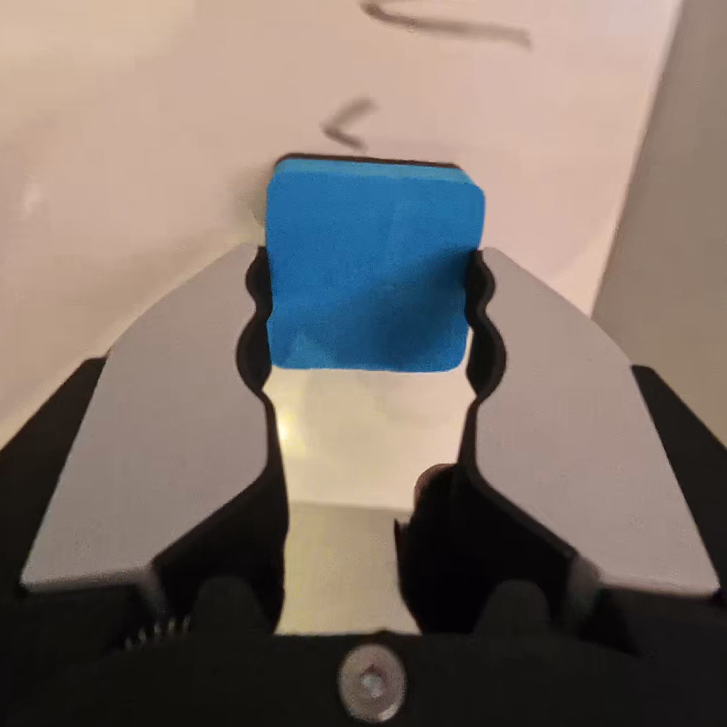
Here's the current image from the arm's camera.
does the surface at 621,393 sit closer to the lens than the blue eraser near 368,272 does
Yep.
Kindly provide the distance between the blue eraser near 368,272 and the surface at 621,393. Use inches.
2.5 in.
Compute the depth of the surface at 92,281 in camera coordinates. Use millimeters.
155 mm.
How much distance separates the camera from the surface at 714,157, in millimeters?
141 mm.
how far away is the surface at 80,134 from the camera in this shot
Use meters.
0.135 m.
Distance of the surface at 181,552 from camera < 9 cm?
Yep.
